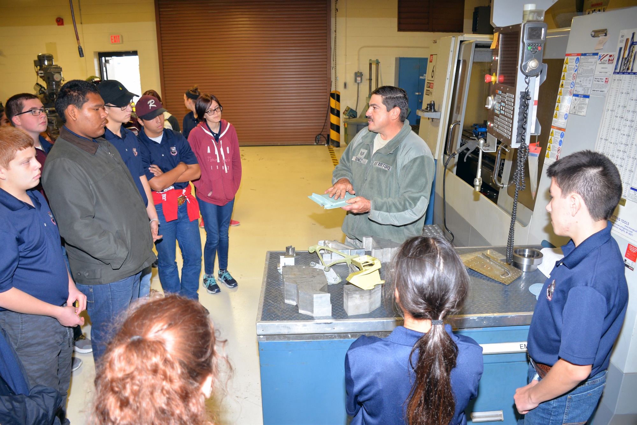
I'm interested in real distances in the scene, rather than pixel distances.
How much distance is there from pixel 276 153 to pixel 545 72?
706 centimetres

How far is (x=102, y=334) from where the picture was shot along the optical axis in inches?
80.0

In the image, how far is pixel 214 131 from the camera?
10.9ft

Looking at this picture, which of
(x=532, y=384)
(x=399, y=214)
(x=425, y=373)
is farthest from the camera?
(x=399, y=214)

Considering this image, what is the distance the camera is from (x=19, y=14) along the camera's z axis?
8531mm

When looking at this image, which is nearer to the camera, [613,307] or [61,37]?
[613,307]

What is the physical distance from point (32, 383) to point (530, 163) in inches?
116

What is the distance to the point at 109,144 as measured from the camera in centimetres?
215

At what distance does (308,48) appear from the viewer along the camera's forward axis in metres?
8.88

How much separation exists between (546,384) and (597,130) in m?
1.29

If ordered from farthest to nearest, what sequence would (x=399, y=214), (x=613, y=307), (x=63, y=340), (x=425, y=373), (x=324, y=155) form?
(x=324, y=155)
(x=399, y=214)
(x=63, y=340)
(x=613, y=307)
(x=425, y=373)

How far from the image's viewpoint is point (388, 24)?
8656mm

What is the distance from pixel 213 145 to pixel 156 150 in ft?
1.83

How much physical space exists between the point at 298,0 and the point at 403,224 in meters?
7.71

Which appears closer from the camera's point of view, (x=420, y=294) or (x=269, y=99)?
(x=420, y=294)

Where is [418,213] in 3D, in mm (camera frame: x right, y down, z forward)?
(544, 7, 2297)

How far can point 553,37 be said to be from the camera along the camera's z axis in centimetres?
265

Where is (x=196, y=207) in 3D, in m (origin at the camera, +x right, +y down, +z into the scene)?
(-0.85, -0.03, 2.96)

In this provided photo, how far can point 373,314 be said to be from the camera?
5.70ft

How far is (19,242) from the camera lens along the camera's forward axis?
1.67m

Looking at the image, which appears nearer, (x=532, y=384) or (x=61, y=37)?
(x=532, y=384)

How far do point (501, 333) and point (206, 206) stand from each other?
2.28 m

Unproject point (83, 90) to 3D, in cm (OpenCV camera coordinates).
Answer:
(-110, -57, 197)
